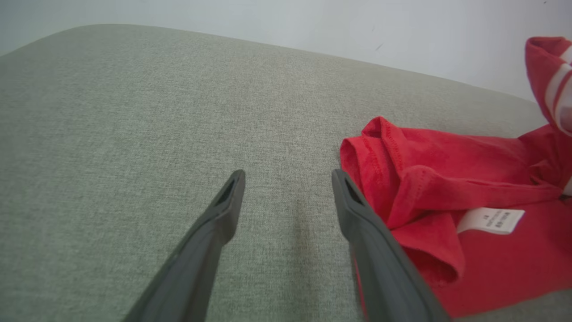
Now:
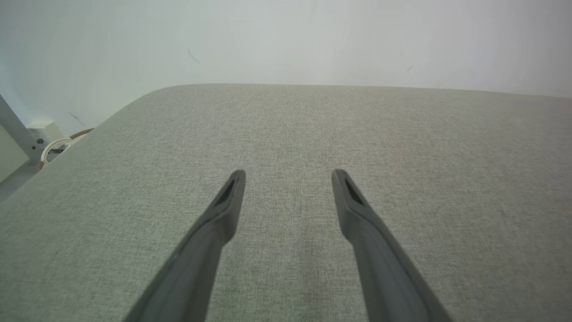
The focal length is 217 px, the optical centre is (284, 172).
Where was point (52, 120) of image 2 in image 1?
out of view
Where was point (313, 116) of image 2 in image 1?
[271, 74]
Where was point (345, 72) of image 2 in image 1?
[313, 41]
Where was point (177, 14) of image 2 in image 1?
out of view
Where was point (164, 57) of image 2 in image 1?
out of view
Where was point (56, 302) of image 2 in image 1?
out of view
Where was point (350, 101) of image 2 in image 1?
[314, 66]
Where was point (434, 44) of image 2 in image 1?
[403, 26]
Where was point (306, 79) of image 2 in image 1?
[270, 42]
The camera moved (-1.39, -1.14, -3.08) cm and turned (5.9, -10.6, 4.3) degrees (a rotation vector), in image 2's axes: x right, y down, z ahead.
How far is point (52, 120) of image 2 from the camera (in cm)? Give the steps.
In image 1: out of view, so can't triangulate
Estimated depth ≈ 65.4 cm
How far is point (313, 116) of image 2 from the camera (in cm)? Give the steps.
In image 1: (271, 74)
Lens distortion: small
Corrected for the turn = (271, 74) rotated by (-5.9, 10.6, -4.3) degrees = (305, 99)
Shift in y = 99 - 116 = -17 px
Pixels from centre = 99 - 172 = -73 px
Depth = (focal length · move down - pixels from centre · move ahead) / shift = (217 · (-1.14) - (-73) · (-3.08)) / (-17) = (-247.38 - 224.84) / (-17) = -472.22 / (-17) = 27.8 cm
